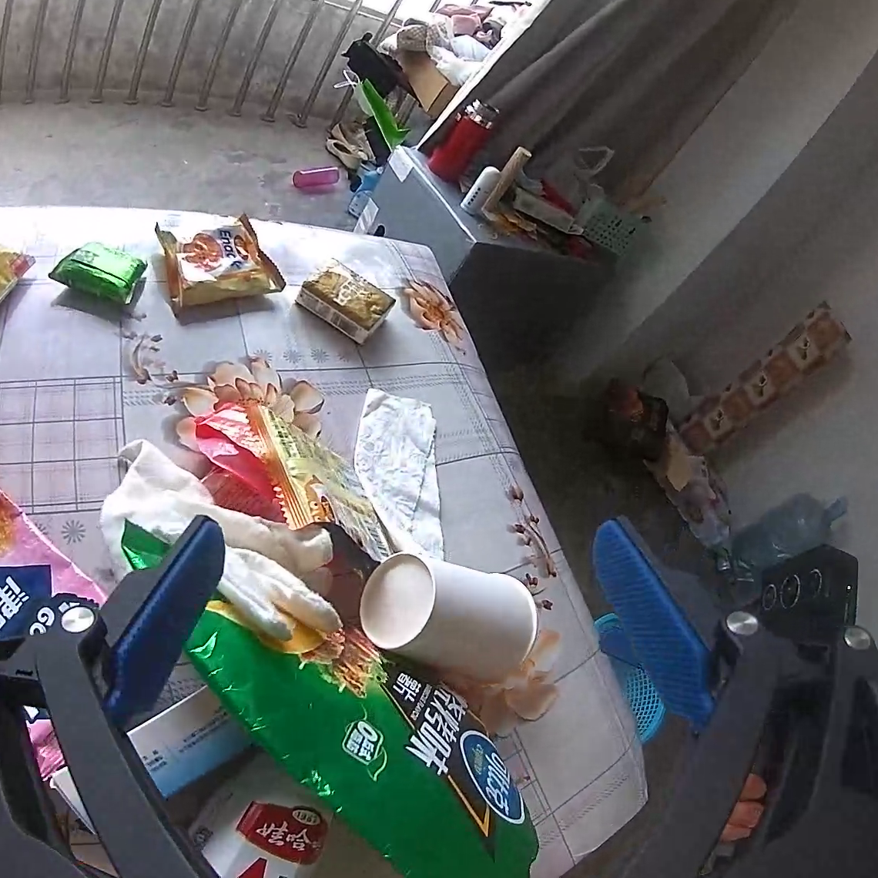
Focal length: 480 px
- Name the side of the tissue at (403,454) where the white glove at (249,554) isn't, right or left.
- right
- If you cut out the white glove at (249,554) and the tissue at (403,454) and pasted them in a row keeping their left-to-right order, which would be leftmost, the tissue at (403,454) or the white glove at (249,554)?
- the white glove
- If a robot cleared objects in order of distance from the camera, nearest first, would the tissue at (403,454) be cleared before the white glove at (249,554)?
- no
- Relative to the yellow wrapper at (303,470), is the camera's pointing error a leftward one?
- no
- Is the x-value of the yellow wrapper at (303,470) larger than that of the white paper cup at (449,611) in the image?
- no
